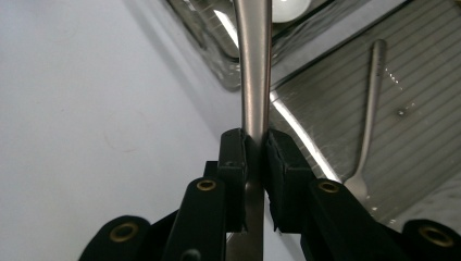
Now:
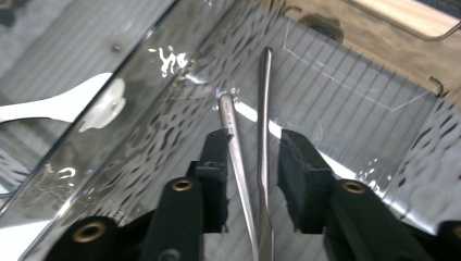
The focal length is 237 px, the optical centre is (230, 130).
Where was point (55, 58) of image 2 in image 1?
out of view
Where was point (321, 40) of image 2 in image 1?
out of view
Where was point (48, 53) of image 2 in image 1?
out of view
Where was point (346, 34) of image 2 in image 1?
out of view
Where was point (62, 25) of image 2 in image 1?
out of view
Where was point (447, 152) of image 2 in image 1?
out of view
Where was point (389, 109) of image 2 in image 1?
out of view
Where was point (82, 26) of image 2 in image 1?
out of view
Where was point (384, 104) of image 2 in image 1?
out of view
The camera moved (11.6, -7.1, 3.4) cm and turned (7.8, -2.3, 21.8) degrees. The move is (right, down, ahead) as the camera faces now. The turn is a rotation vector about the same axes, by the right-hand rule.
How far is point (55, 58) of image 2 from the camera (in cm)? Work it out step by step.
In image 1: out of view, so can't triangulate
Depth by eye ≈ 22.0 cm
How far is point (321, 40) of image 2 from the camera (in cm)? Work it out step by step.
In image 1: out of view, so can't triangulate
Depth by eye ≈ 20.6 cm
